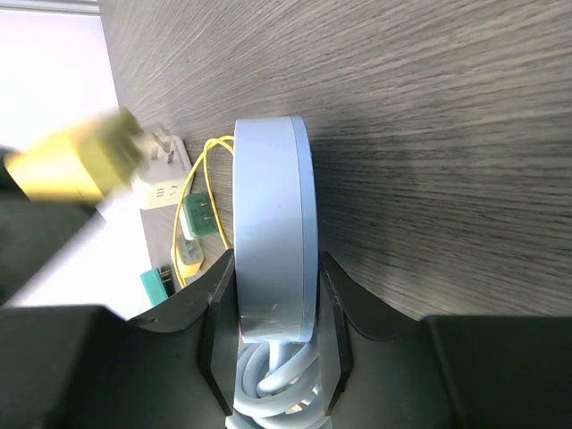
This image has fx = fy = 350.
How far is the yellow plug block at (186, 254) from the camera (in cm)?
43.3
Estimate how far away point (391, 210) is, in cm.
14.4
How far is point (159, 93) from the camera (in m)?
0.426
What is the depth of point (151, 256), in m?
0.779
